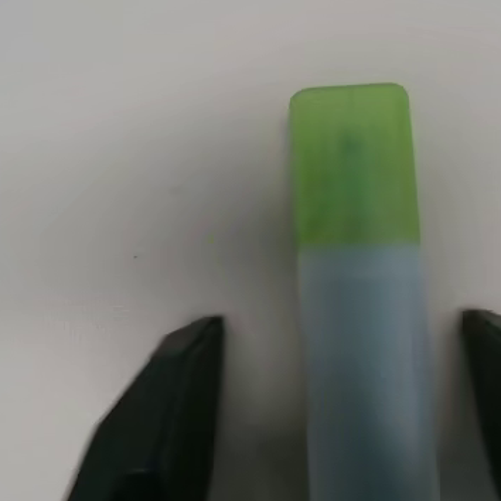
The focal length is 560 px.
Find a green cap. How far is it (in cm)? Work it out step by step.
Pixel: (353, 156)
Edges: (349, 87), (358, 244)
Apparent span = √((358 − 349)² + (244 − 87)²) = 157 px
Real span ≈ 3.4 cm
Depth = focal length × real span / apparent span = 560 × 3.4 / 157 = 12.1 cm
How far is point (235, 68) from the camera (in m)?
0.128
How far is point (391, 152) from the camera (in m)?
0.117
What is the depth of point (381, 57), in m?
0.128
